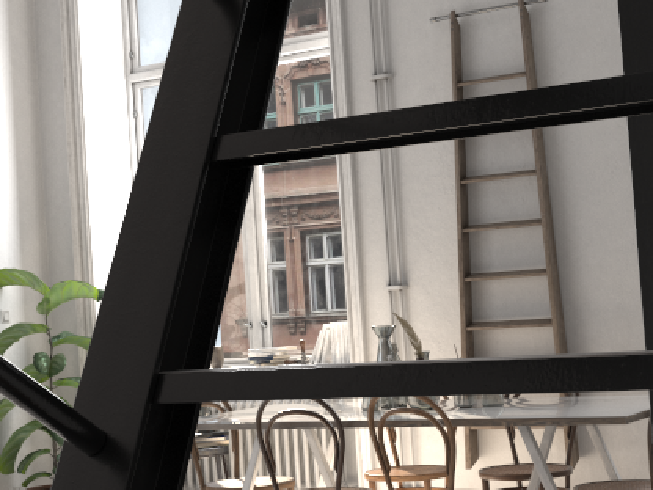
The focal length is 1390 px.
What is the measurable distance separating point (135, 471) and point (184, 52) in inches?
16.8

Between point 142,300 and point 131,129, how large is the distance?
800 cm

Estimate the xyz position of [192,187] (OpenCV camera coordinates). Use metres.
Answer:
(-0.12, -0.05, 1.27)

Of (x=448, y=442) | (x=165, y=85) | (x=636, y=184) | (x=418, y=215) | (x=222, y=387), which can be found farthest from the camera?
(x=418, y=215)

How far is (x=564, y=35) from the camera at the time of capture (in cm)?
721

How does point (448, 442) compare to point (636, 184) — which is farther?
point (448, 442)

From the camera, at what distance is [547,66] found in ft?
23.8

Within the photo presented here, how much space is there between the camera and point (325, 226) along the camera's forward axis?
27.7 feet

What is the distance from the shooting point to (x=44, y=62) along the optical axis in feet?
29.2

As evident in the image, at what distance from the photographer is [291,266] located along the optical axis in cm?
857

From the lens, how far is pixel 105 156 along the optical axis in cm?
889

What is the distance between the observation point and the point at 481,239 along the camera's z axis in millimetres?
7417

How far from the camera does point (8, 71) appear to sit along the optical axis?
8.67m

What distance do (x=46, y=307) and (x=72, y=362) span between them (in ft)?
2.05

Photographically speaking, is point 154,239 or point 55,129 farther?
point 55,129

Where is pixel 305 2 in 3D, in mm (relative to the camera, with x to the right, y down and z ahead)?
(-133, -1488, 8542)

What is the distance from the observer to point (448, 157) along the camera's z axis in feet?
24.6

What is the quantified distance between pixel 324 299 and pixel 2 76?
2.45 m

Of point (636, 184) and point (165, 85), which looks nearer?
point (165, 85)

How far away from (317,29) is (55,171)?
1912mm

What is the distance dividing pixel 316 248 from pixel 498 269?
4.84 feet

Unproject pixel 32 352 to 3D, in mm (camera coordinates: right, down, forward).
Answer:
(-1850, 677, 8654)

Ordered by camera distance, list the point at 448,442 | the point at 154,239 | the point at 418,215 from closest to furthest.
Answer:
the point at 154,239 → the point at 448,442 → the point at 418,215
